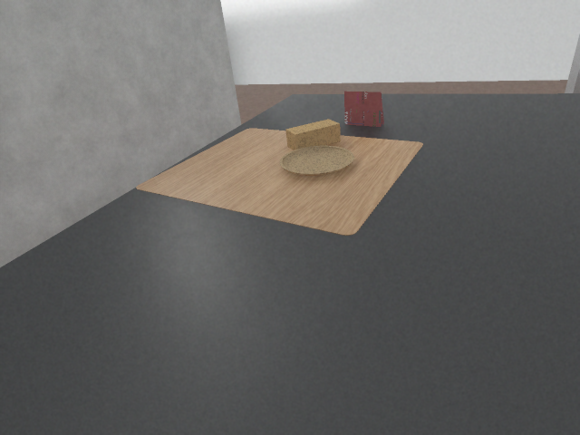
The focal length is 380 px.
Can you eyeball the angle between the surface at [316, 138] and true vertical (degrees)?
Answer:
0
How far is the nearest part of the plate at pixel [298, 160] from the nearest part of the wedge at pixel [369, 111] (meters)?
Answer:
0.167
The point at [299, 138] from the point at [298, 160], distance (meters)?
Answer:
0.059
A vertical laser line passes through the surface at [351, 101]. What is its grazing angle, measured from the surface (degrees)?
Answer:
0
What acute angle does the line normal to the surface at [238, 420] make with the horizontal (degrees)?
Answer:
90
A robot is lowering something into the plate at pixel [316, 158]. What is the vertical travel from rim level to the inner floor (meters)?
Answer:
0.008
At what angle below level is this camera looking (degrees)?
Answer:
30
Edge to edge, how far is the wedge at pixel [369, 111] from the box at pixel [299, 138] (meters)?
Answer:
0.088
